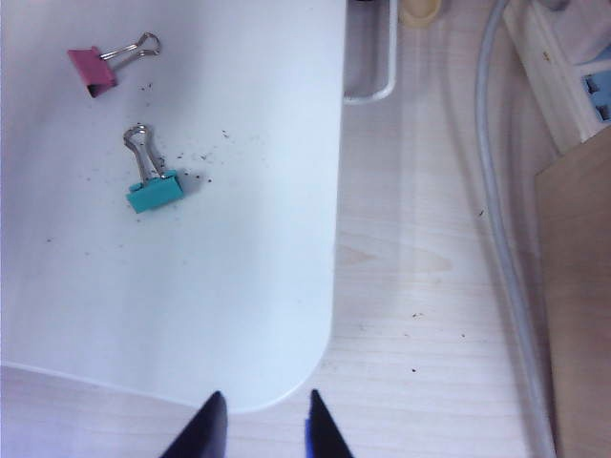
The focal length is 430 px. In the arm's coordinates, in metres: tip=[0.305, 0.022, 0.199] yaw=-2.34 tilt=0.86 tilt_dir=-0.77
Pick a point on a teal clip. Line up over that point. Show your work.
Teal clip: at (154, 193)
Spot straight below the gripper: (292, 381)
Error right in the picture ≈ -0.073 m
Error up in the picture ≈ 0.090 m
Picture right, in the arm's axes = (cos(yaw), sin(yaw)) = (cos(-2.34), sin(-2.34)) = (-0.696, -0.718)
Picture up, in the arm's axes = (-sin(yaw), cos(yaw)) = (0.718, -0.696)
Move = error right × picture right + error up × picture up = -0.073 × (-0.696, -0.718) + 0.090 × (0.718, -0.696) = (0.115, -0.010) m
Target = tip + move = (0.305, 0.022) + (0.115, -0.010) = (0.420, 0.012) m
Distance to move = √(0.115² + (-0.010)²) = 0.115 m
Already lined up (within 0.02 m)? 0.115 ≥ 0.02, so no
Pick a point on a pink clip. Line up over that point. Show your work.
Pink clip: at (96, 73)
Spot straight below the gripper: (292, 381)
Error right in the picture ≈ -0.113 m
Error up in the picture ≈ 0.158 m
Picture right, in the arm's axes = (cos(yaw), sin(yaw)) = (cos(-2.34), sin(-2.34)) = (-0.696, -0.718)
Picture up, in the arm's axes = (-sin(yaw), cos(yaw)) = (0.718, -0.696)
Move = error right × picture right + error up × picture up = -0.113 × (-0.696, -0.718) + 0.158 × (0.718, -0.696) = (0.192, -0.029) m
Target = tip + move = (0.305, 0.022) + (0.192, -0.029) = (0.497, -0.007) m
Distance to move = √(0.192² + (-0.029)²) = 0.194 m
Already lined up (within 0.02 m)? 0.194 ≥ 0.02, so no
